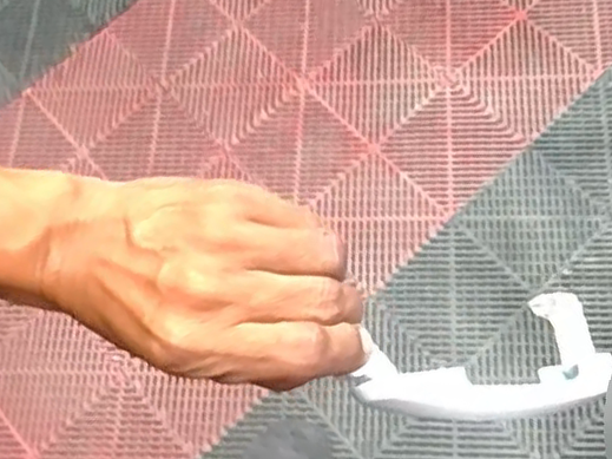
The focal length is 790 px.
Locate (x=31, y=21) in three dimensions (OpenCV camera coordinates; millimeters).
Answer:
(-559, -423, 1632)

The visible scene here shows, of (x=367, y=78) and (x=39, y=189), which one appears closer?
(x=39, y=189)

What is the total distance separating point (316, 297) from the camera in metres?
0.31

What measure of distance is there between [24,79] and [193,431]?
2.727ft

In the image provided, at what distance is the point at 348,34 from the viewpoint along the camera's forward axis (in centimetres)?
153.6

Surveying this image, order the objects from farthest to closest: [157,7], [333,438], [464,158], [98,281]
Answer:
[157,7], [464,158], [333,438], [98,281]

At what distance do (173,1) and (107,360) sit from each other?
29.47 inches

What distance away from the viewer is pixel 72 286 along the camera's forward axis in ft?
1.05

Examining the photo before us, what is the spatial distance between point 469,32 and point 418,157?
290 mm

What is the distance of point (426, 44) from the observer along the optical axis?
152.2cm

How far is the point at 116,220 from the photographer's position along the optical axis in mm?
323

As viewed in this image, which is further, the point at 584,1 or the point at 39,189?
the point at 584,1

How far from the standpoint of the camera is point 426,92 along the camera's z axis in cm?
148.2

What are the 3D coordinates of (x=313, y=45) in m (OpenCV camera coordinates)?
(0.014, -0.362, 1.544)

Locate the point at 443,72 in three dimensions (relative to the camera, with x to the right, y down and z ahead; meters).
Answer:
(0.264, -0.301, 1.492)

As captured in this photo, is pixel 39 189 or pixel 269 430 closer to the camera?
pixel 39 189

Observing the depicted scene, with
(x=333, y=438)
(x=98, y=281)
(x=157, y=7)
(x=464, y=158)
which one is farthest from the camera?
(x=157, y=7)

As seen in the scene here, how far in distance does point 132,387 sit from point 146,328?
3.592ft

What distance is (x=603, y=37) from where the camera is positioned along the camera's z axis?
148.2cm

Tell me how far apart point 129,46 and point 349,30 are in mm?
449

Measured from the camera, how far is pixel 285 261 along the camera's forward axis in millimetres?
307

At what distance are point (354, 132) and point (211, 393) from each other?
0.54 metres

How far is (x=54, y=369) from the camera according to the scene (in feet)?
4.56
